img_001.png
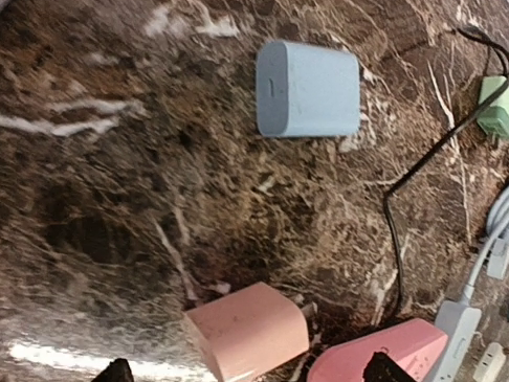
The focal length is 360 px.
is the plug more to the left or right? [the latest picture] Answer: right
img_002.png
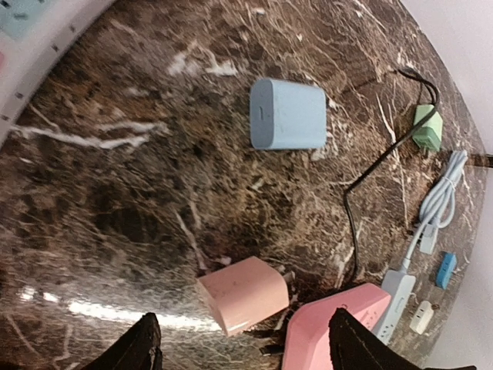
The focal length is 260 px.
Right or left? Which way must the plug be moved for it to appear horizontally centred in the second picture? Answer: left
